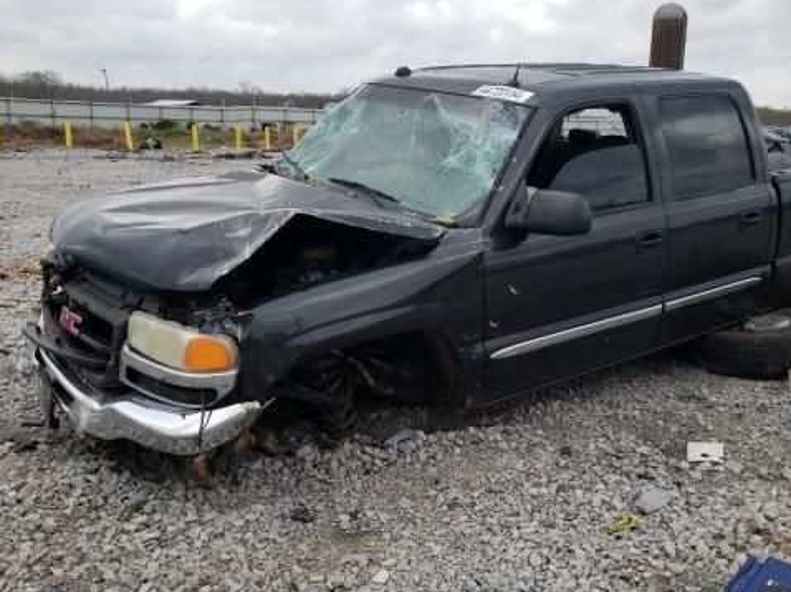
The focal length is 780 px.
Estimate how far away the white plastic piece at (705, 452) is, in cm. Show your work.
Edges: (686, 451), (724, 452)
Real size ≈ 19.2 cm
Apparent size = √((724 - 686)² + (452 - 451)²) = 38 px
Distance from the camera = focal length × real size / apparent size = 780 × 19.2 / 38 = 394.1 cm
